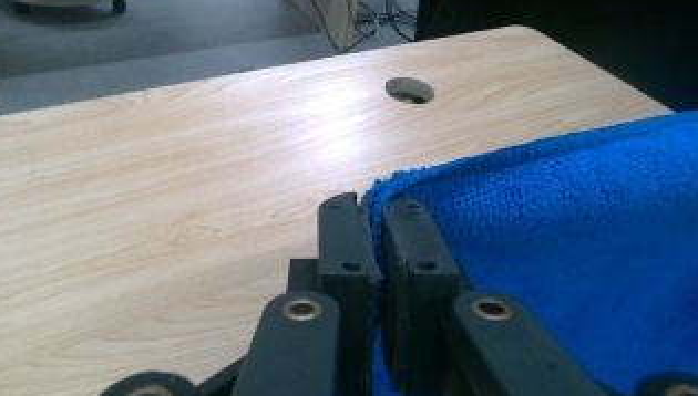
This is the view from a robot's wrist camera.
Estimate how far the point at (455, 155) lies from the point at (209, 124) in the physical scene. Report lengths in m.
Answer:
~0.210 m
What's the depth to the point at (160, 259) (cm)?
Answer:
The camera is 29.6 cm from the point at (160, 259).
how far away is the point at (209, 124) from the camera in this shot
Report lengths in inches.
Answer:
Close to 15.8 in.
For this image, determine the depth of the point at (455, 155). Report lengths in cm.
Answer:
41.6 cm or so.
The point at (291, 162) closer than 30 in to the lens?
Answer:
Yes.
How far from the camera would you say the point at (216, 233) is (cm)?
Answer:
The camera is 31.8 cm from the point at (216, 233).
